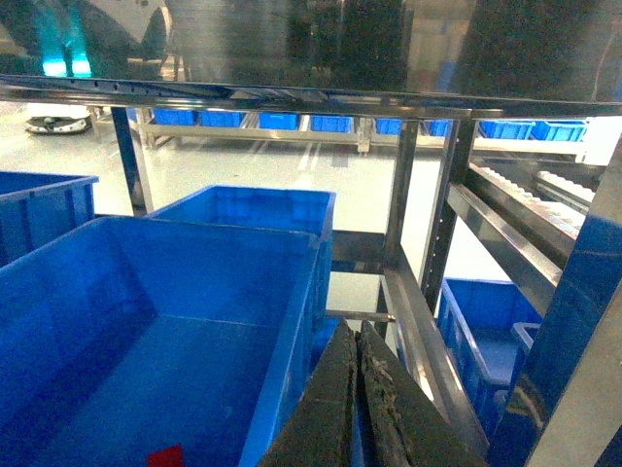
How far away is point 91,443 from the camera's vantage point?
1.353ft

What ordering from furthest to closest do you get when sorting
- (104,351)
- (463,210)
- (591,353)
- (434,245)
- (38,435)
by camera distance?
1. (434,245)
2. (463,210)
3. (104,351)
4. (38,435)
5. (591,353)

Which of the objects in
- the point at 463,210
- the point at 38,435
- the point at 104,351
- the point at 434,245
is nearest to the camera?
the point at 38,435

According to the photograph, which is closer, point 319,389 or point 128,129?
point 319,389

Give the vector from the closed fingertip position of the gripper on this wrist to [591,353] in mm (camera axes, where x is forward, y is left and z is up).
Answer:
(94, -130, -32)

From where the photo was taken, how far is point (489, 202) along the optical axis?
77.4 centimetres

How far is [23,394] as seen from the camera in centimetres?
44.2

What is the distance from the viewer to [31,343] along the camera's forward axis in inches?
17.57

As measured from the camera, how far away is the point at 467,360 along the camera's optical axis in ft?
2.962

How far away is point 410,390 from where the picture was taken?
74 millimetres

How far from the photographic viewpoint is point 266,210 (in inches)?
39.45

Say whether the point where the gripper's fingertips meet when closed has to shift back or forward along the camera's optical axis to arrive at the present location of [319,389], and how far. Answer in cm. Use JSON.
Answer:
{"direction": "back", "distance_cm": 2.7}

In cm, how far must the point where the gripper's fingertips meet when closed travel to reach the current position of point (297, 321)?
26.1

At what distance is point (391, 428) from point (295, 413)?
0.056ft

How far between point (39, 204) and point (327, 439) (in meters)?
0.980

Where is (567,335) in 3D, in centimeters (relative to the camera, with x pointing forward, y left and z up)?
(21.0, -13.6, -5.0)

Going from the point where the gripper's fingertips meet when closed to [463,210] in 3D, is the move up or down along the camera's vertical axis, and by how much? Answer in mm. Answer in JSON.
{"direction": "up", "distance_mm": 90}

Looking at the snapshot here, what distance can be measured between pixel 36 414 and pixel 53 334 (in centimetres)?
9.2

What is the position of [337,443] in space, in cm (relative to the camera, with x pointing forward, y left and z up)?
(6.3, -0.3, -3.2)

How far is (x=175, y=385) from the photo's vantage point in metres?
0.495

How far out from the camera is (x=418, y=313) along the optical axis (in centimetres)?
72.4

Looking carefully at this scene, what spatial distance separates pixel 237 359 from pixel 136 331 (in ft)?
0.553

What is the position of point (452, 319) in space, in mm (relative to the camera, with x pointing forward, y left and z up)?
(1063, -371, -207)

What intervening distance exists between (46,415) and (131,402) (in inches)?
3.45

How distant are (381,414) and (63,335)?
0.548m

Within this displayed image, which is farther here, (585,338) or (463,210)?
(463,210)

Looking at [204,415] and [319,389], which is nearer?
[319,389]
